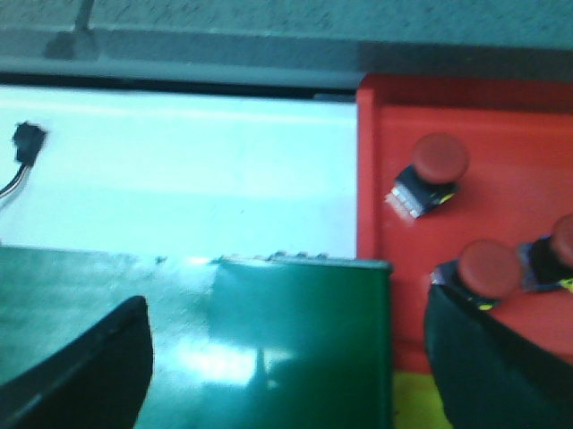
<question>To look directly at the red tray at (514, 125), should a person sharing the camera's viewpoint turn right or left?
[A] right
[B] left</question>
<answer>A</answer>
<question>If the camera had to dodge the red tray at (514, 125), which way should it dodge, right or left?
[A] right
[B] left</question>
<answer>B</answer>
